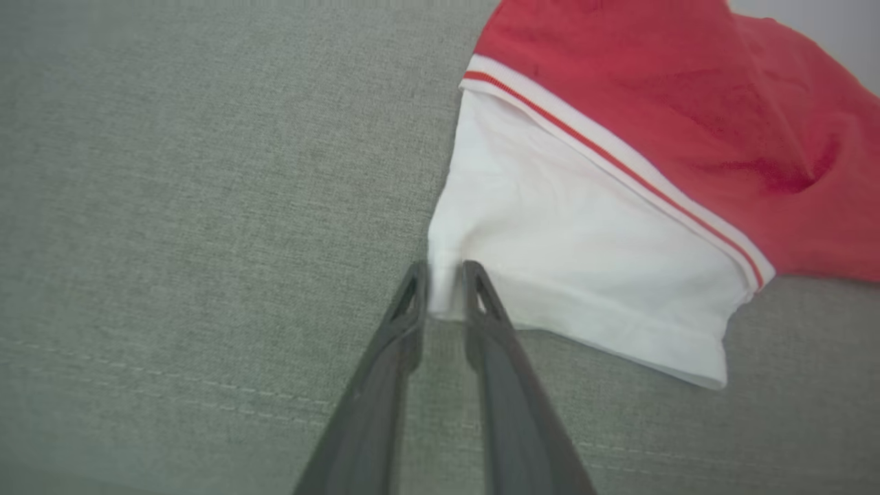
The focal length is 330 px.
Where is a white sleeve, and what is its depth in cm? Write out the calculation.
Position in the image: (584, 234)
Edge pixels: (439, 197), (744, 276)
Apparent span = √((744 - 439)² + (276 - 197)²) = 315 px
Real span ≈ 13.8 cm
Distance = focal length × real span / apparent span = 330 × 13.8 / 315 = 14.5 cm
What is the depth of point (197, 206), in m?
0.129
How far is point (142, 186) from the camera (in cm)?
12.8
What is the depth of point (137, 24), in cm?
17.5
